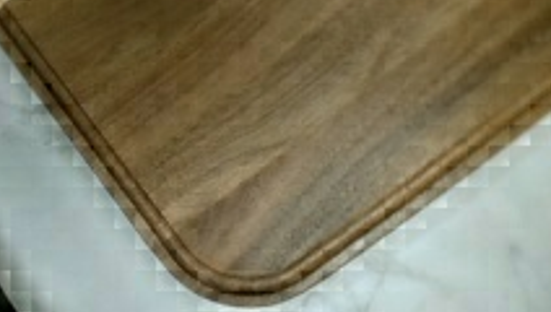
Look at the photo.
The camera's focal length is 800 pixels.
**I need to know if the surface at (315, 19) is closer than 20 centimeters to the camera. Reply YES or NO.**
NO

